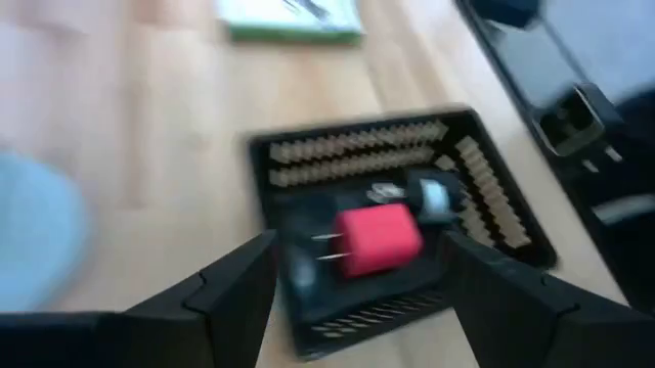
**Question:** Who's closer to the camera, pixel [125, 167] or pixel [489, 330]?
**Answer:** Pixel [489, 330]

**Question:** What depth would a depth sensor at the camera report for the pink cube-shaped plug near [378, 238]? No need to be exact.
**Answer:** 0.19 m

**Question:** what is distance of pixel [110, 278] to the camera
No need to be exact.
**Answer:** 0.18 m

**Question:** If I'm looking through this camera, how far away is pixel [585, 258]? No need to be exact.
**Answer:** 0.26 m

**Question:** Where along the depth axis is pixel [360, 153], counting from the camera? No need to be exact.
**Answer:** 0.22 m

